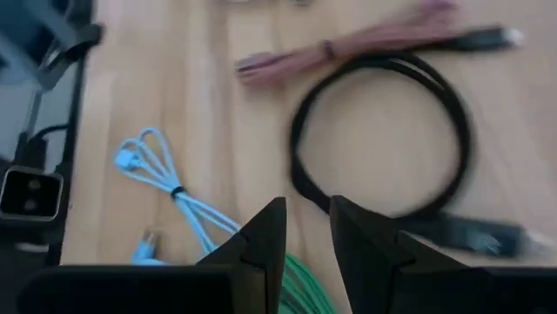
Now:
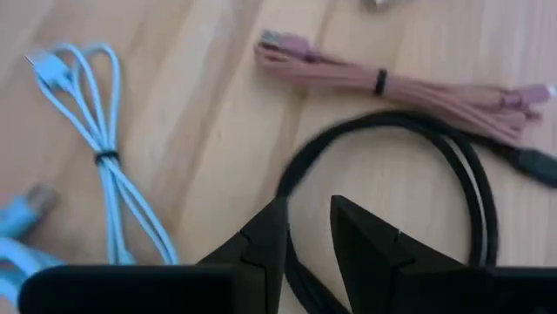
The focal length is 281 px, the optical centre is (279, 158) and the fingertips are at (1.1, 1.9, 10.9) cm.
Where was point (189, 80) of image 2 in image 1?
[206, 121]
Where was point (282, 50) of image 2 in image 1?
[252, 66]
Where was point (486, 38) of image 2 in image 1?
out of view
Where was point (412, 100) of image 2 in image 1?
[359, 47]
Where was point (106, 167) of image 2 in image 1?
[180, 199]
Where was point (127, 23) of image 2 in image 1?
[154, 106]
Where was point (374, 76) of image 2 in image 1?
[323, 48]
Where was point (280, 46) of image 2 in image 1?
[250, 65]
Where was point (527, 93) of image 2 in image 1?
out of view
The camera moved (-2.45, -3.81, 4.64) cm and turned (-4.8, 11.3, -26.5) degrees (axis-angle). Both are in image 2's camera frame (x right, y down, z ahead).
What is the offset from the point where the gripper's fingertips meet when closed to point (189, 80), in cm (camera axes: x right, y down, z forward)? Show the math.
Same point in image 1: (206, 121)
Lens distortion: small
With the camera's turn undone = (206, 121) rotated by (4.8, -11.3, 26.5) degrees = (176, 49)
Shift in y = 49 - 80 = -31 px
Pixels from centre = 49 - 158 = -109 px
Depth = (focal length × move down - pixels from centre × move ahead) / shift = (281 × (-3.81) - (-109) × 4.64) / (-31) = (-1070.61 - (-505.76)) / (-31) = -564.85 / (-31) = 18.2 cm
Right of the camera = (x - centre x) × depth / focal length = (189 - 279) × 18.2 / 281 = -5.8 cm
Down from the camera = (y - centre y) × depth / focal length = (80 - 158) × 18.2 / 281 = -5.1 cm
From the fingertips = (right, down, depth) - fingertips = (-5.8, -5.1, 18.2) - (1.1, 1.9, 10.9) = (-6.9, -7.0, 7.3) cm
Between the fingers? no
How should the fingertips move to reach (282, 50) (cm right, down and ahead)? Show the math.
Same point in image 1: (252, 66)
Lens distortion: small
With the camera's turn undone = (252, 66) rotated by (4.8, -11.3, 26.5) degrees = (247, 22)
Shift in x = 247 - 282 = -35 px
Pixels from centre = 247 - 279 = -32 px
Depth = (focal length × move right - pixels from centre × move ahead) / shift = (281 × (-2.45) - (-32) × 4.64) / (-35) = (-688.45 - (-148.48)) / (-35) = -539.97 / (-35) = 15.4 cm
Right of the camera = (x - centre x) × depth / focal length = (282 - 279) × 15.4 / 281 = 0.2 cm
Down from the camera = (y - centre y) × depth / focal length = (50 - 158) × 15.4 / 281 = -5.9 cm
From the fingertips = (right, down, depth) - fingertips = (0.2, -5.9, 15.4) - (1.1, 1.9, 10.9) = (-0.9, -7.8, 4.5) cm
Between the fingers? no
